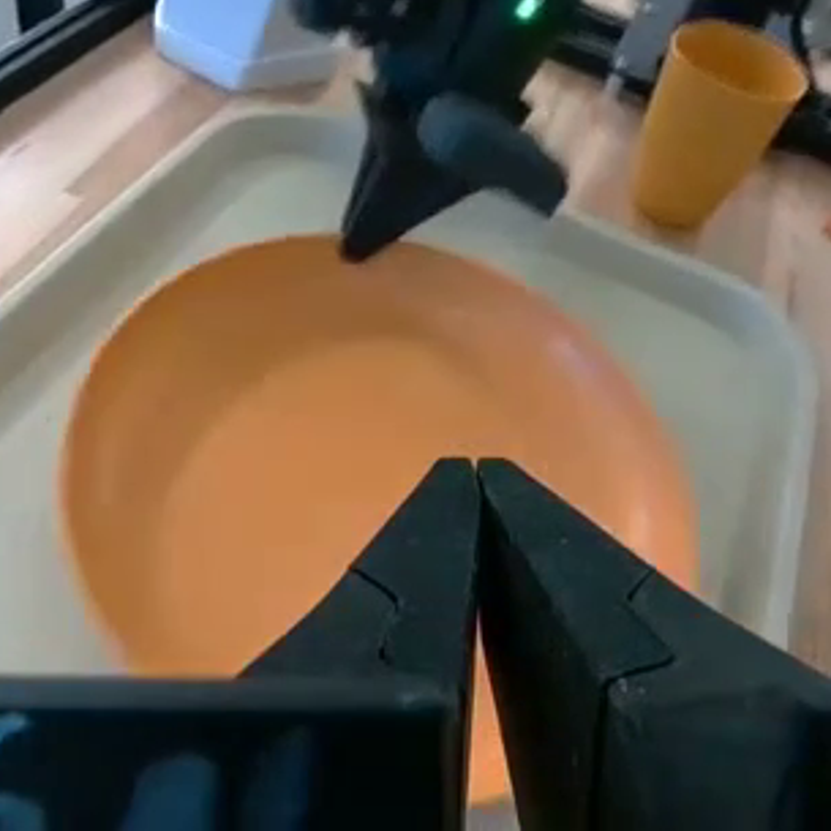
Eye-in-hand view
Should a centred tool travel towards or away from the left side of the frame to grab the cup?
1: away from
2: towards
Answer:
1
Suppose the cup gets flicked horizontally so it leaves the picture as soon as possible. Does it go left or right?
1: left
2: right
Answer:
2
